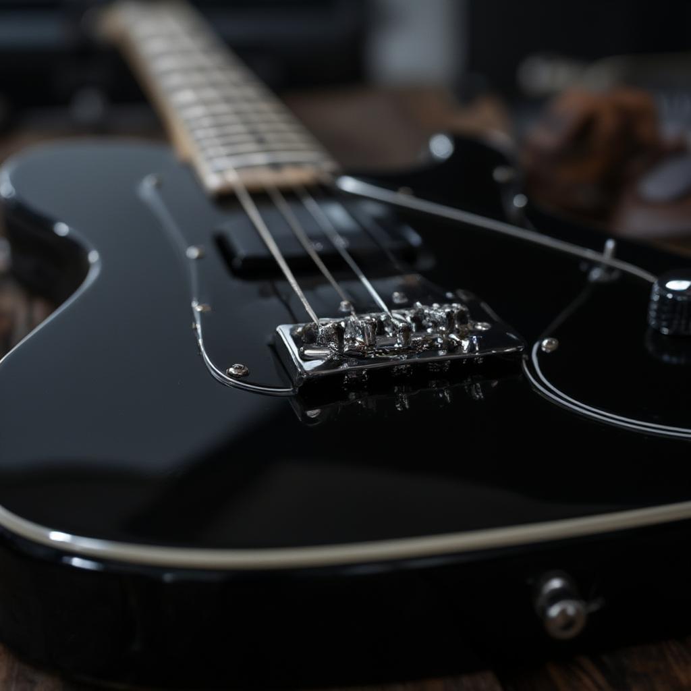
which is larger the black single-coil pickup or the fret wire at pixel (264, 160)

black single-coil pickup

Okay, and how long is the chrome bridge plate? (in centimeters)

8.1

How far away does the chrome bridge plate sit from the point where this was shot? (in centimeters)

46.3

